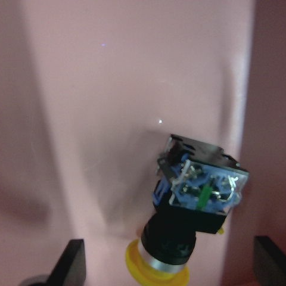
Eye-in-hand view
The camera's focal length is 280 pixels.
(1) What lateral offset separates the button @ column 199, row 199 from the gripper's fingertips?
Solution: Right by 0.5 inches.
